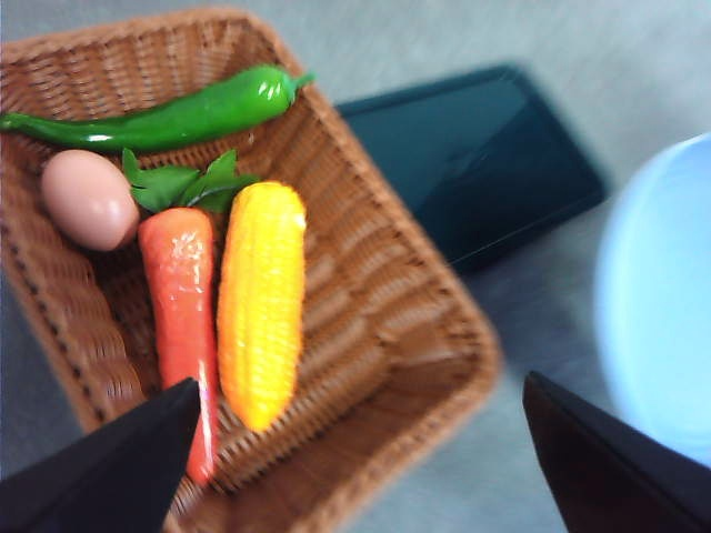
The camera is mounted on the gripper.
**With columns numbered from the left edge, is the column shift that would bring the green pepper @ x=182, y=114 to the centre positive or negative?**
positive

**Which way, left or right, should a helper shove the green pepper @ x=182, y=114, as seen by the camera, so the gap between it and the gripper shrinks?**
right

